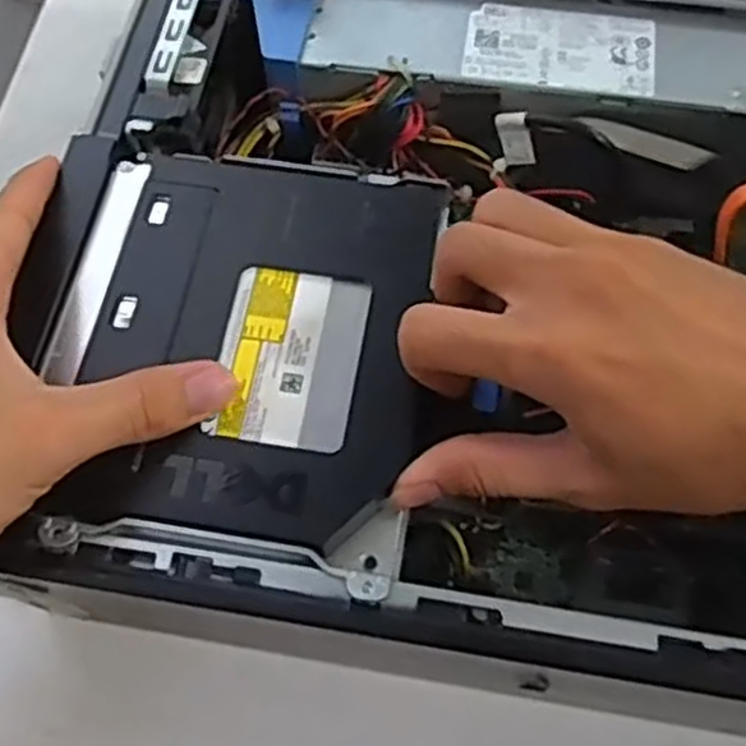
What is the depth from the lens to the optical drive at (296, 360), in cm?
30.7
